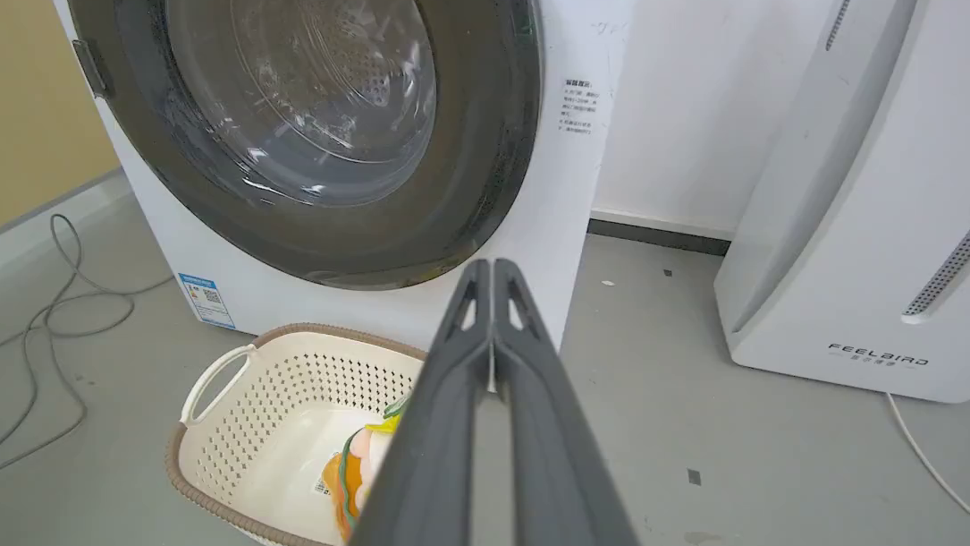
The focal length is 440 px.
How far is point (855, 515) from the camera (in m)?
0.557
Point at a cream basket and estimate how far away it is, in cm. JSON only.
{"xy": [270, 386], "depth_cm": 59.3}
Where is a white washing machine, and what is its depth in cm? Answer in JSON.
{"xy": [579, 36], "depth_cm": 35.2}
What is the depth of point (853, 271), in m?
0.572
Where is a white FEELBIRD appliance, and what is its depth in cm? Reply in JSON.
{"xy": [898, 197], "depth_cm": 49.8}
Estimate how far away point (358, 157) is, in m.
0.521
